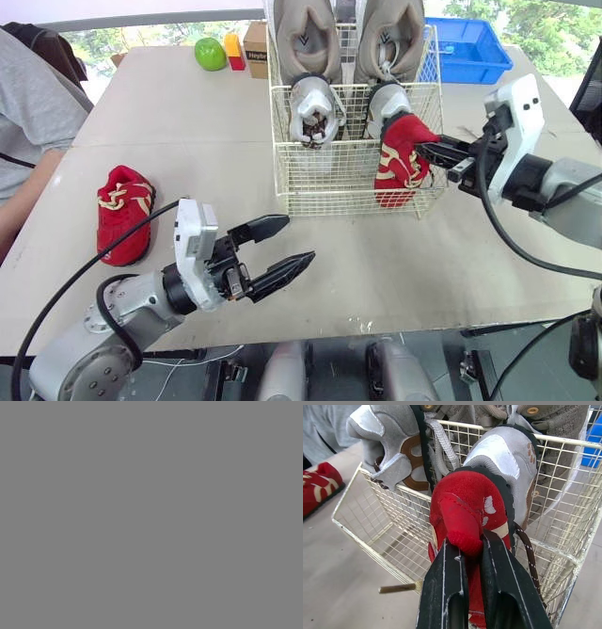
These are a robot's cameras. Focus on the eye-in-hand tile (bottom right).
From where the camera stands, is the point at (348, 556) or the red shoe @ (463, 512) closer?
red shoe @ (463, 512)
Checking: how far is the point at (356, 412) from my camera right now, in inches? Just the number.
5.8
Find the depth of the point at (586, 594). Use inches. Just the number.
8.4
